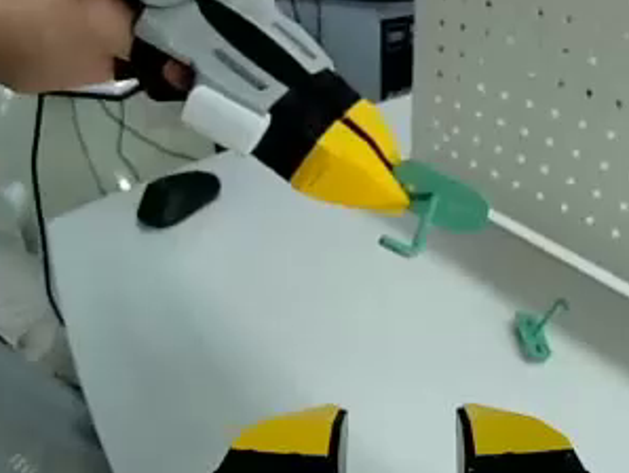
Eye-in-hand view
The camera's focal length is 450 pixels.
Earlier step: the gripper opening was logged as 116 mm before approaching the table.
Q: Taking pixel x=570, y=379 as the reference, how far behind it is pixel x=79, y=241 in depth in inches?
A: 7.3 in
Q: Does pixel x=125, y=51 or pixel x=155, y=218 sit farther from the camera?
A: Pixel x=155, y=218
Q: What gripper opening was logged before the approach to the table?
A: 116 mm
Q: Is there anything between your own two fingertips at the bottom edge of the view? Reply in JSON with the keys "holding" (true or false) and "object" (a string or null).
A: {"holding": false, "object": null}
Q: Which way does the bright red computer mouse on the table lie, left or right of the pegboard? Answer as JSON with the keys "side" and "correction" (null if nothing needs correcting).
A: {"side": "left", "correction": "The mouse is black, not red."}
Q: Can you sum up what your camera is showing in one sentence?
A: A person's hand holds a grey and black tool with yellow tips gripping a green hooked piece over a white table, with another green hook piece, a black mouse and a white pegboard nearby.
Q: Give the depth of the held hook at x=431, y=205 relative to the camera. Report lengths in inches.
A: 7.1 in
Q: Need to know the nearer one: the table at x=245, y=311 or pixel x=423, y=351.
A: Pixel x=423, y=351
